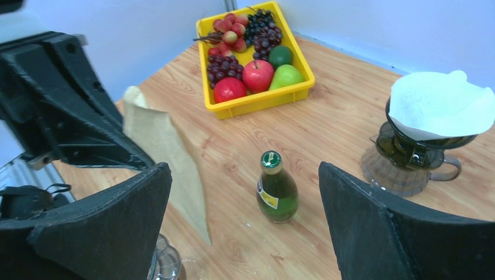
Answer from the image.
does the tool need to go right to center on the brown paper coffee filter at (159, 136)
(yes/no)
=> No
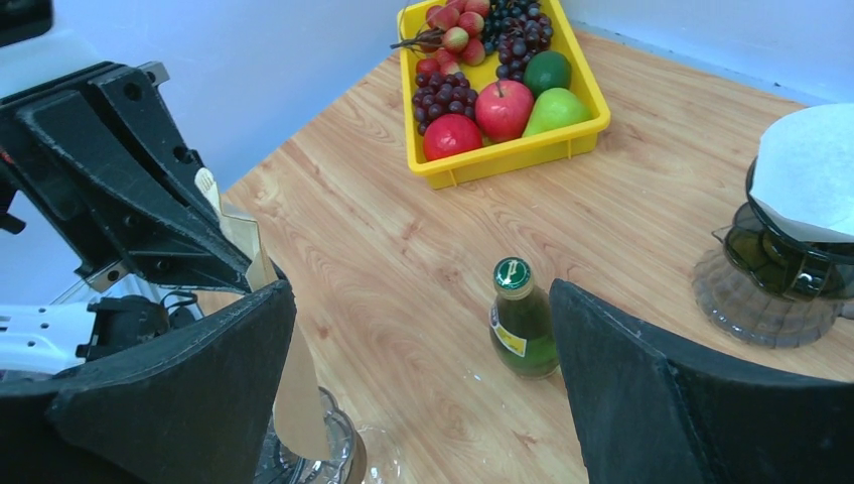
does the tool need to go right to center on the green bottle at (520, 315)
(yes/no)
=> Yes
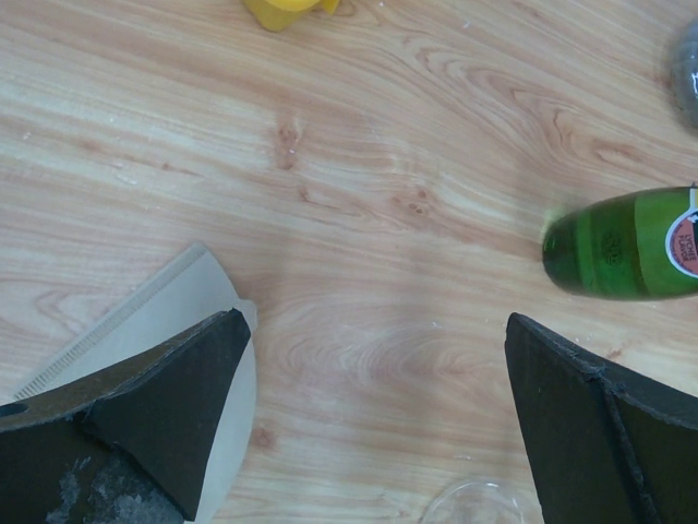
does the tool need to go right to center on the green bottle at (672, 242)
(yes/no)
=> Yes
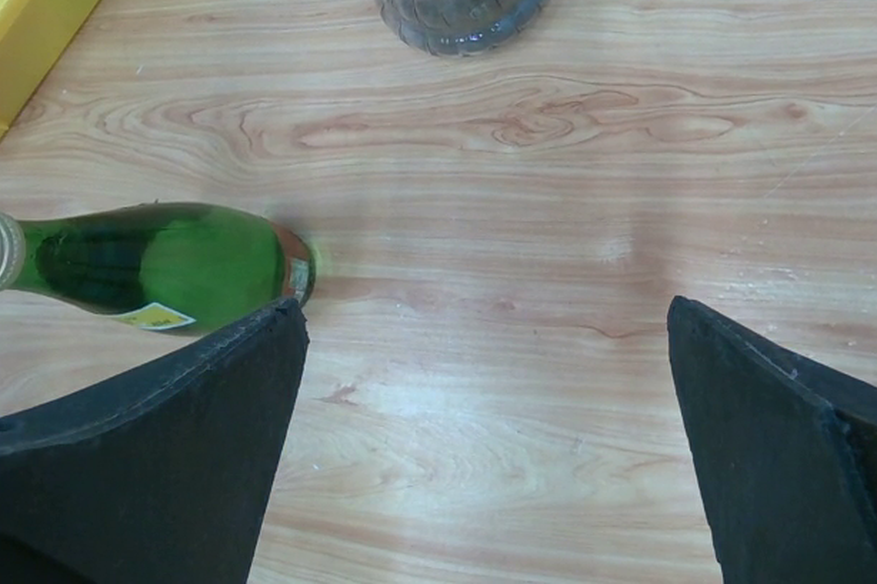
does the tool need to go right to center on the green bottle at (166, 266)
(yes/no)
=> No
